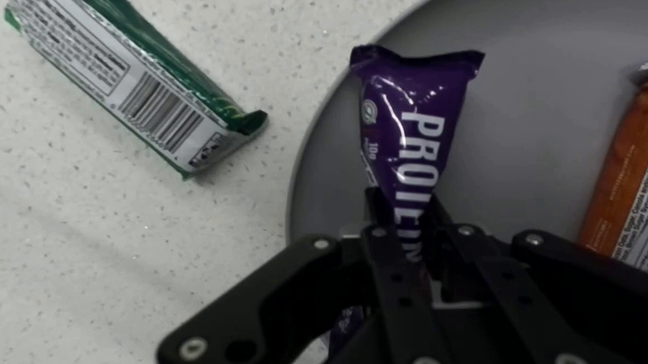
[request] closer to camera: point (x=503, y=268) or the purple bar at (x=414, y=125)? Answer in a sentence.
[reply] Of the two, point (x=503, y=268) and the purple bar at (x=414, y=125), the one nearest the camera is point (x=503, y=268).
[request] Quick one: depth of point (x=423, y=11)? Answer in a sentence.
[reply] The camera sees point (x=423, y=11) at a depth of 16.8 cm.
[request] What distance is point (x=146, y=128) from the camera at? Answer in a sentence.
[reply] The z-distance from the camera to point (x=146, y=128) is 18.7 cm.
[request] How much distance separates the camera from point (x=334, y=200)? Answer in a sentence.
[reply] The z-distance from the camera to point (x=334, y=200) is 21.1 cm.
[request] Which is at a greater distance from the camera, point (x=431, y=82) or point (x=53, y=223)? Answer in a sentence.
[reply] Given point (x=431, y=82) and point (x=53, y=223), the farther one from the lens is point (x=53, y=223).
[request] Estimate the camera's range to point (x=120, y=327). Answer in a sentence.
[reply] The z-distance from the camera to point (x=120, y=327) is 26.3 cm.
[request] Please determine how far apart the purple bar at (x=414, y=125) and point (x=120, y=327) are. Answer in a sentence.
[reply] The 3D distance between the purple bar at (x=414, y=125) and point (x=120, y=327) comes to 23.3 cm.
